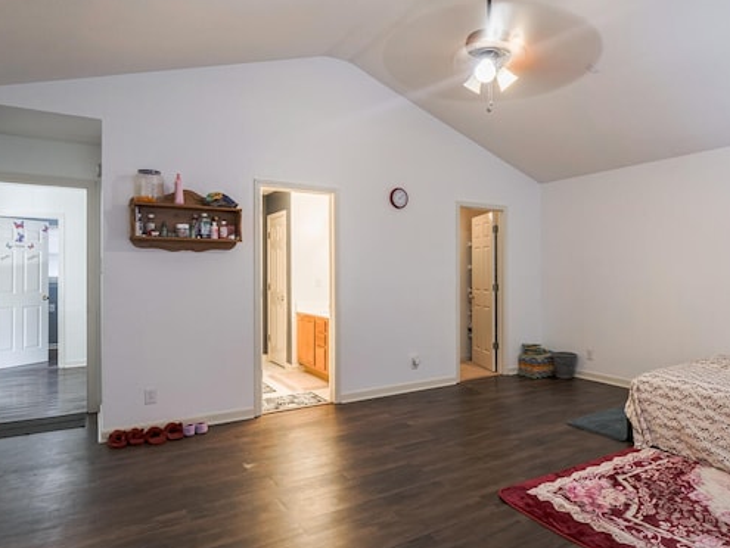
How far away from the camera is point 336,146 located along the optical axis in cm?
484

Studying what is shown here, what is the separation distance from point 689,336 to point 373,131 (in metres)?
3.85

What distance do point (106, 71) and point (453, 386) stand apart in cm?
433

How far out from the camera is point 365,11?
3647 mm

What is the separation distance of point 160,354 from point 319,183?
207 cm

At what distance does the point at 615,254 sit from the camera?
5301mm

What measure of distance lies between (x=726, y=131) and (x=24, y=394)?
24.5 ft

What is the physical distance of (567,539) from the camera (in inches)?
88.1

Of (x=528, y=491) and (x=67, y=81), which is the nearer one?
(x=528, y=491)

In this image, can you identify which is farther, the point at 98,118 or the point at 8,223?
the point at 8,223

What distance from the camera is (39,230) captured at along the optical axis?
747 cm

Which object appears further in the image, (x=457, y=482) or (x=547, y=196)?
(x=547, y=196)

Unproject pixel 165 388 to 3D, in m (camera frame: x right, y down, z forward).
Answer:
(-1.60, 0.93, 4.08)

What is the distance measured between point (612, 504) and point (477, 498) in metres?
0.73

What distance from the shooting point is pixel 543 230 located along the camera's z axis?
6199mm

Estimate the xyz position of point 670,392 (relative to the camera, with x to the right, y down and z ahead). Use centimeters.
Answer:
(215, 83, 320)

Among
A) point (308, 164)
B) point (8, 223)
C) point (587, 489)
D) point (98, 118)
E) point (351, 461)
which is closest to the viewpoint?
point (587, 489)

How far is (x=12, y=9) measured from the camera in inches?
102

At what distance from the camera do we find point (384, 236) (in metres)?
5.09

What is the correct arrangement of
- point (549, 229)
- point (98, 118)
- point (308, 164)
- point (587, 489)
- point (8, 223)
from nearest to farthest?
point (587, 489) → point (98, 118) → point (308, 164) → point (549, 229) → point (8, 223)

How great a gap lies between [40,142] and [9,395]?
2779mm

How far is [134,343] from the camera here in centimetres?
399

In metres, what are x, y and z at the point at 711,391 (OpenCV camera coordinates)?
(2.31, 0.78, 3.01)
